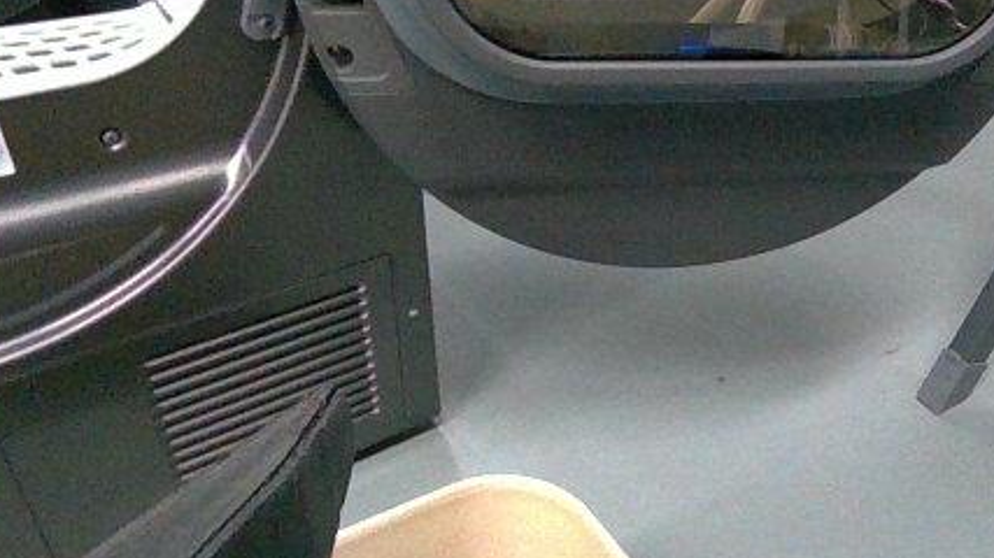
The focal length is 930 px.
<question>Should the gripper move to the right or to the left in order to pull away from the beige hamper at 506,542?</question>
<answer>right</answer>
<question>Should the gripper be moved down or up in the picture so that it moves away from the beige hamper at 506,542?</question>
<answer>up</answer>
